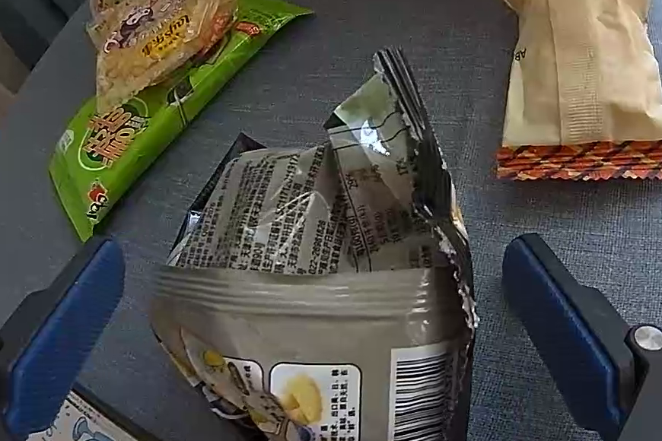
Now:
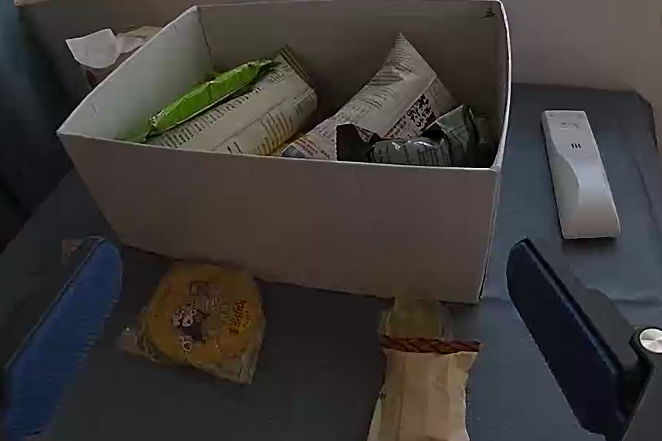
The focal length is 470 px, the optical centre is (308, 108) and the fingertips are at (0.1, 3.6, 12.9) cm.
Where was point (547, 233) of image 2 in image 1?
out of view
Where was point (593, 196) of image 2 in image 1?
out of view
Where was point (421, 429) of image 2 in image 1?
[595, 90]
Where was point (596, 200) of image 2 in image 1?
out of view
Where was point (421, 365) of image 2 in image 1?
out of view
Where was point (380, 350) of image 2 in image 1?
[505, 5]
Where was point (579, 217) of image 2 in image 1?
out of view
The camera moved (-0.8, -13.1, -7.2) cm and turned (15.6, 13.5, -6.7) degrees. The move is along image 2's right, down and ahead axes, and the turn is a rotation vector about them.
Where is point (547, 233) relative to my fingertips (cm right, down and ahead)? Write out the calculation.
Match in image 1: out of view, so can't triangulate
Depth: about 30.1 cm
Right of the camera: about 17.3 cm
Down from the camera: about 9.1 cm
From the fingertips = (right, down, depth) - fingertips = (17.3, 9.1, 30.1) - (0.1, 3.6, 12.9) = (17.2, 5.5, 17.2) cm
Is that point where the fingertips would close? no
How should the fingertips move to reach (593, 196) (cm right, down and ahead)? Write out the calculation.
Match in image 1: out of view, so can't triangulate
Depth: about 28.8 cm
Right of the camera: about 20.4 cm
Down from the camera: about 6.3 cm
From the fingertips = (right, down, depth) - fingertips = (20.4, 6.3, 28.8) - (0.1, 3.6, 12.9) = (20.3, 2.7, 15.9) cm
Is that point where the fingertips would close? no
